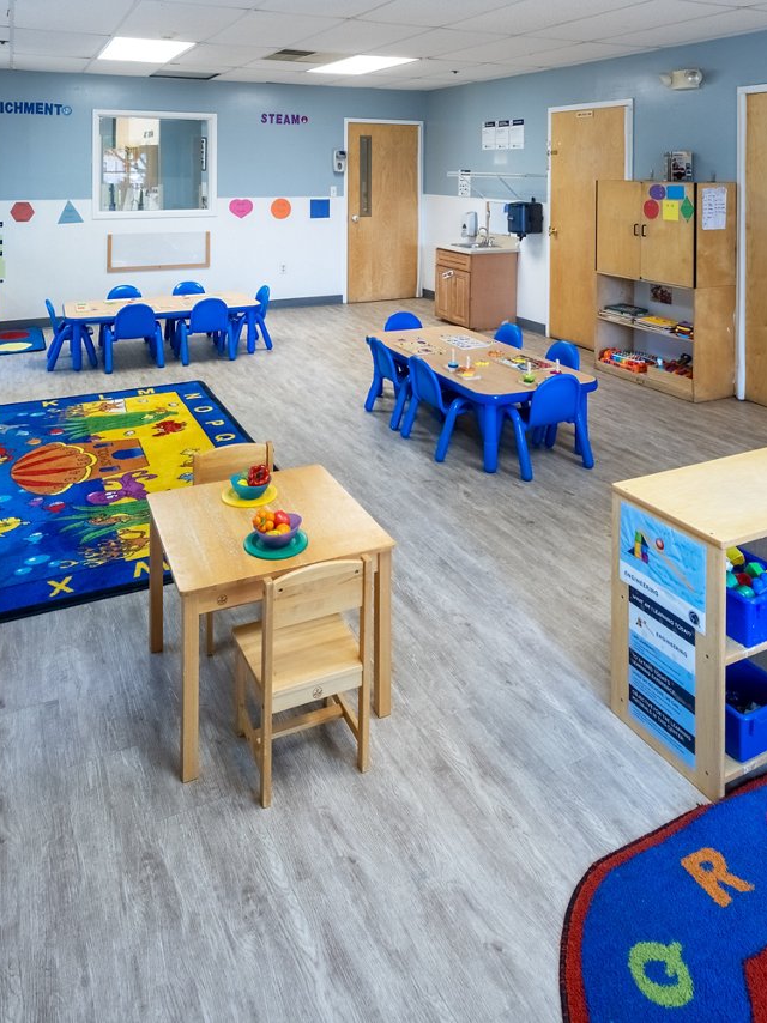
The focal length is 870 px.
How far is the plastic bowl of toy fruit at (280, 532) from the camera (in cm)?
262.5
